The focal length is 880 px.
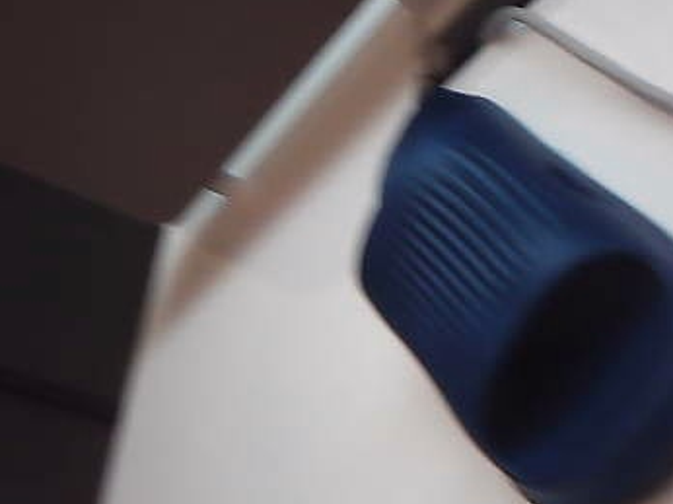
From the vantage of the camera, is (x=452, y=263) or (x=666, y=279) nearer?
(x=666, y=279)

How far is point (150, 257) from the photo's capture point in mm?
3521

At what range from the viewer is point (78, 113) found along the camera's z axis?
80.2 centimetres

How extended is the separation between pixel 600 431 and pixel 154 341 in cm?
67.6

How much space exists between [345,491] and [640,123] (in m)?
0.239

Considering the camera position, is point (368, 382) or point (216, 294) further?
point (216, 294)

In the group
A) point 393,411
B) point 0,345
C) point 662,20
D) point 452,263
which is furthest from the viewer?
point 0,345

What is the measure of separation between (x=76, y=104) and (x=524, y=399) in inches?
22.90

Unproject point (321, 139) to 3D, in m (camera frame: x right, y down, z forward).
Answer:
(-0.011, -0.089, 0.708)

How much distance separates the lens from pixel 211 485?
628 millimetres

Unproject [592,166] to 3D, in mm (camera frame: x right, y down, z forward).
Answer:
(112, -38, 383)

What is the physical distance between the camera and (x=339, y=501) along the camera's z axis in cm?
46.5

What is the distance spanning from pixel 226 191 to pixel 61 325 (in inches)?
97.65

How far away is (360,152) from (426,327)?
11.85 inches

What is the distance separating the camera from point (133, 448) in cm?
82.8

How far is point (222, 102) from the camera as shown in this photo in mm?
772

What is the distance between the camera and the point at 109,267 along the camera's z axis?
134.12 inches

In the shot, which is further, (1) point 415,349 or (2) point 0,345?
(2) point 0,345

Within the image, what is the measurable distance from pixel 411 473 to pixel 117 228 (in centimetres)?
321.7

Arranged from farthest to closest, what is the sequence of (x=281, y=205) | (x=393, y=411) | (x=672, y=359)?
1. (x=281, y=205)
2. (x=393, y=411)
3. (x=672, y=359)

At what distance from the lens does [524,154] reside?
0.347 meters

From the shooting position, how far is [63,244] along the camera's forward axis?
3.350 meters

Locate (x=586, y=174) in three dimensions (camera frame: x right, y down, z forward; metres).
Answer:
(0.103, -0.032, 0.358)
